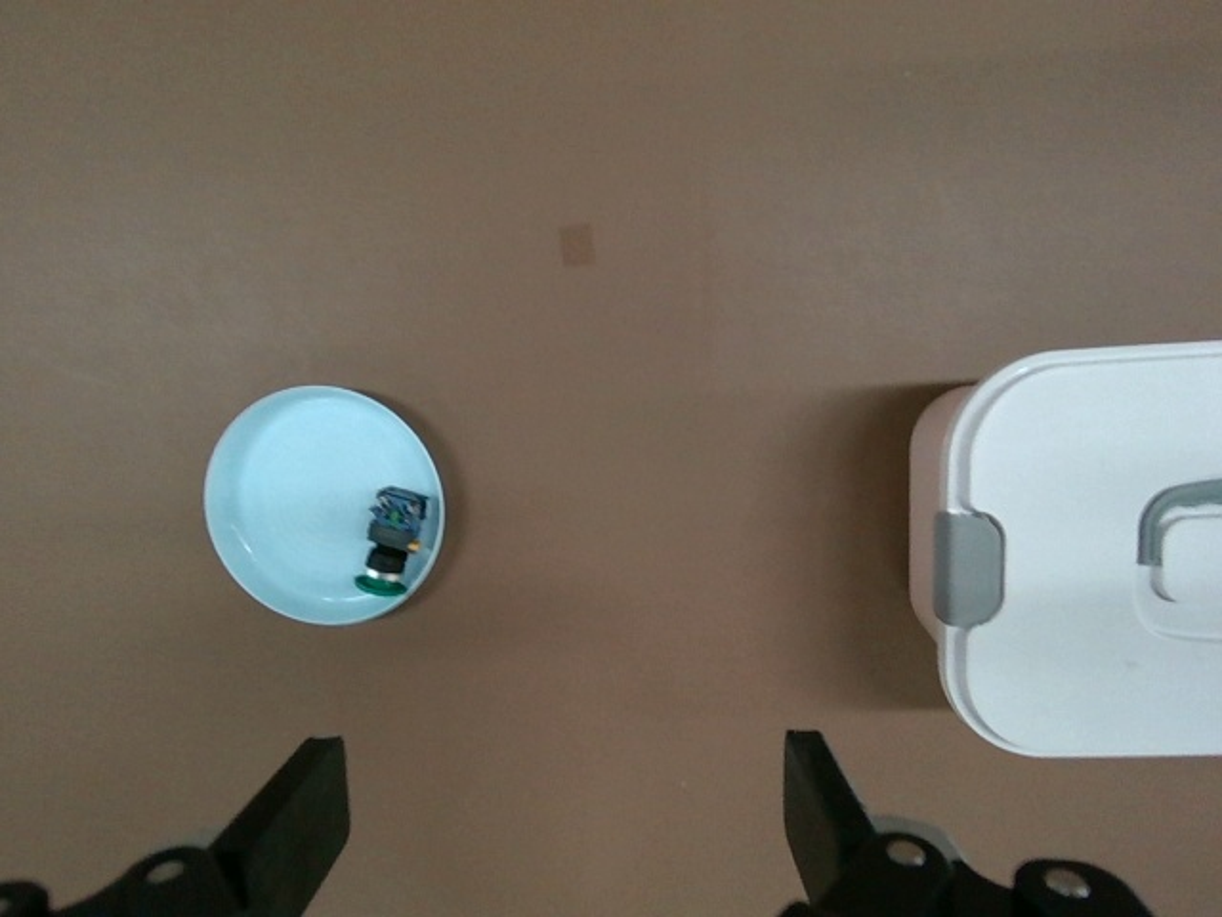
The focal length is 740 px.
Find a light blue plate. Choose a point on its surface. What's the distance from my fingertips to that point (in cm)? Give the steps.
Where the fingertips would meet: pixel (570, 746), depth ≈ 16.4 cm
Light blue plate: pixel (298, 469), depth ≈ 57.7 cm
Forward = object depth - fingertip depth = 57.7 - 16.4 = 41.3 cm
Right of the fingertips ≈ -23.9 cm
Down from the fingertips ≈ -6.1 cm
Straight-line distance = √(forward² + right² + down²) = √(41.3² + (-23.9)² + (-6.1)²) = 48.1 cm
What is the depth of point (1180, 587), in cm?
41.3
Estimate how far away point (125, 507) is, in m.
0.587
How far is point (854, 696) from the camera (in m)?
0.586
